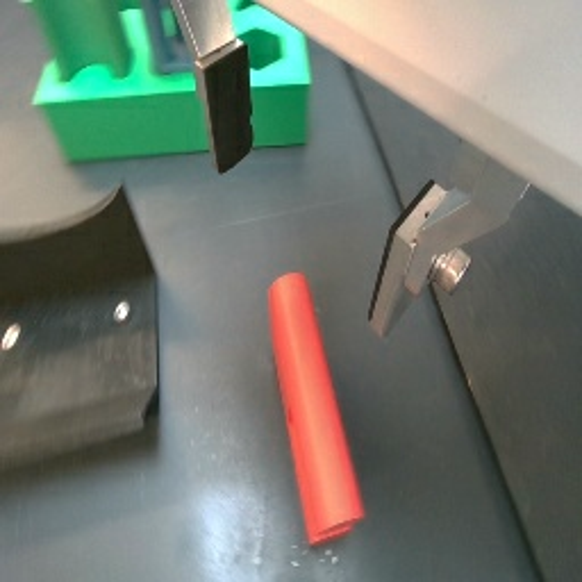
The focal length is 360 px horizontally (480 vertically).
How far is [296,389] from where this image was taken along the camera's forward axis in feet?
0.586

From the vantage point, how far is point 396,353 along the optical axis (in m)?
0.253

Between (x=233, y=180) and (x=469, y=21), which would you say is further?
(x=233, y=180)

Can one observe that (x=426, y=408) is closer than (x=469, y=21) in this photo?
No

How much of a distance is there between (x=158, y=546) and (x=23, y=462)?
0.098m

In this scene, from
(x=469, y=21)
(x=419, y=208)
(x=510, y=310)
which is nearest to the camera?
(x=469, y=21)

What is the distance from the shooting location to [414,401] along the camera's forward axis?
23.8 cm

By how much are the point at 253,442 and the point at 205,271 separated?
10.9 centimetres

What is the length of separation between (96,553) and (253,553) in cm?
9.0

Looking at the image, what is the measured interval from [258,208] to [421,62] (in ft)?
0.809

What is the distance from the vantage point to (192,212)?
0.307m

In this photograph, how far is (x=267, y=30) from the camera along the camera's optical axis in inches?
13.15

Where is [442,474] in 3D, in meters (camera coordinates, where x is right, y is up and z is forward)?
(0.098, -0.086, 0.219)

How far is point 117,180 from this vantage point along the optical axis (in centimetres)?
32.3

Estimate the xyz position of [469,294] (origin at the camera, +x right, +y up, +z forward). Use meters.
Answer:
(0.128, -0.002, 0.244)

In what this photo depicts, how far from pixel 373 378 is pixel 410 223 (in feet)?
0.496

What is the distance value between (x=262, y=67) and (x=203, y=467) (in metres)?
0.290

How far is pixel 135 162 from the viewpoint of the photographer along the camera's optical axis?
33.2 cm

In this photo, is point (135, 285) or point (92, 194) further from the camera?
point (92, 194)

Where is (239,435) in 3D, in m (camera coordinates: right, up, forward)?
(-0.029, -0.070, 0.229)

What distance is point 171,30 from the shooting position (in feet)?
1.005

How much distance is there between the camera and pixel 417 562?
200mm

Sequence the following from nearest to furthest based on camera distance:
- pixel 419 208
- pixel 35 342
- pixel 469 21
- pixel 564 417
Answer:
pixel 469 21
pixel 419 208
pixel 564 417
pixel 35 342
